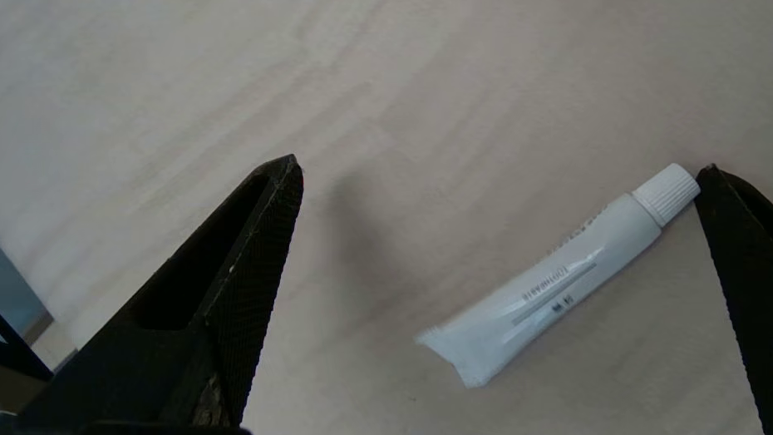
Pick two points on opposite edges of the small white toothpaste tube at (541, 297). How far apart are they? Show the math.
True size ≈ 6.6 cm
Edges: (449, 361), (699, 188)
Apparent size = √((699 − 449)² + (361 − 188)²) = 304 px
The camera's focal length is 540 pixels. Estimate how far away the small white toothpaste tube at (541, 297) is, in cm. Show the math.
Depth = focal length × true size / apparent size = 540 × 6.6 / 304 = 11.7 cm
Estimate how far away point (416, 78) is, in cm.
12.8
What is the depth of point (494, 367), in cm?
12.0
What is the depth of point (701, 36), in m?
0.114
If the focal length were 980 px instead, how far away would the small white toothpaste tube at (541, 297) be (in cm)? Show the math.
Depth = focal length × true size / apparent size = 980 × 6.6 / 304 = 21.3 cm
